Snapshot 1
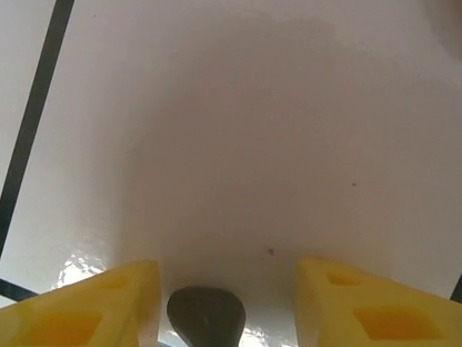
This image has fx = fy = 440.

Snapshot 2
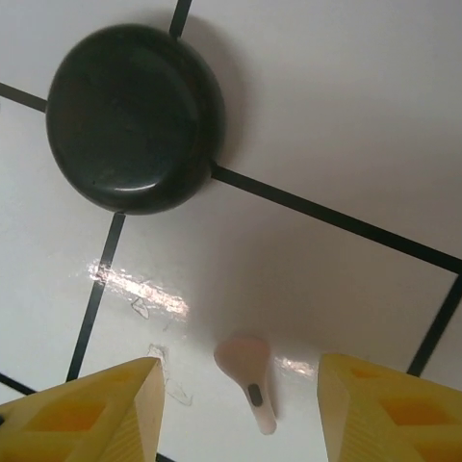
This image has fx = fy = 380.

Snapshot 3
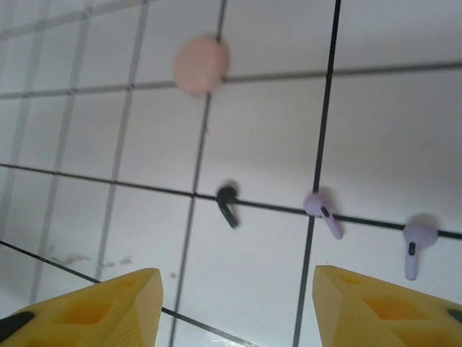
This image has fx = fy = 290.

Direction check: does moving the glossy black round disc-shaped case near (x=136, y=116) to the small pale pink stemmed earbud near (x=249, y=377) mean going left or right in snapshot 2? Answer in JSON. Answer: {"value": "right"}
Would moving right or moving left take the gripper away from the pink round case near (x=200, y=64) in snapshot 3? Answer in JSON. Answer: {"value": "right"}
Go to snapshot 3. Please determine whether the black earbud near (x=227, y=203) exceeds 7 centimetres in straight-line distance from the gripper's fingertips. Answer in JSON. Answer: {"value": true}
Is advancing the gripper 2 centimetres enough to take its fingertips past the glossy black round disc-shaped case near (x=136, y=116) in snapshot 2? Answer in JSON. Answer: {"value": false}
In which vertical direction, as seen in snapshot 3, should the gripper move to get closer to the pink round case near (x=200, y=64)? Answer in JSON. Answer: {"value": "up"}
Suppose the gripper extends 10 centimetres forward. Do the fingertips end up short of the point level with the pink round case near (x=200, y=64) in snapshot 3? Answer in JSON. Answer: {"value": true}
